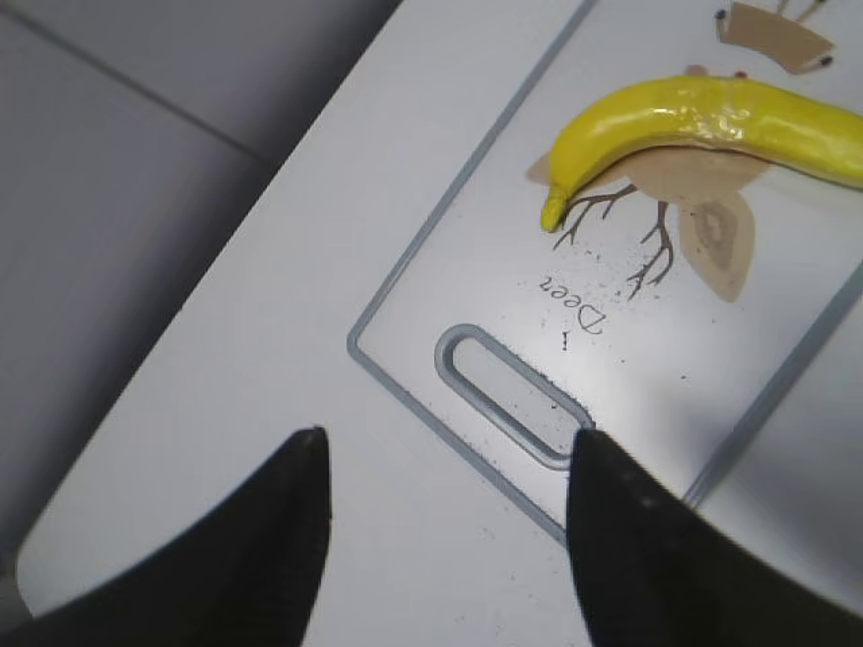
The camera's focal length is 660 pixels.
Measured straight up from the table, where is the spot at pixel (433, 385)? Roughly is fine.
It's 0cm up.

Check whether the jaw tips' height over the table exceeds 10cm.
yes

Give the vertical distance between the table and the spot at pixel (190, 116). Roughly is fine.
It's 5cm up.

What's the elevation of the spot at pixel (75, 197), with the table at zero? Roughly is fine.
It's 9cm up.

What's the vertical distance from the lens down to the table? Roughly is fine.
It's 38cm up.

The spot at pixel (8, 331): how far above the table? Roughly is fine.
Its height is 8cm.

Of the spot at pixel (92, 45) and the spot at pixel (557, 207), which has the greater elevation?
It's the spot at pixel (92, 45).

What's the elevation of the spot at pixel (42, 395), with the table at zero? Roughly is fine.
It's 3cm up.

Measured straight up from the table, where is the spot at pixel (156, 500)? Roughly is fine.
Its height is 0cm.

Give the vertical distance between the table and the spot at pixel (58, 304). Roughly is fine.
It's 6cm up.

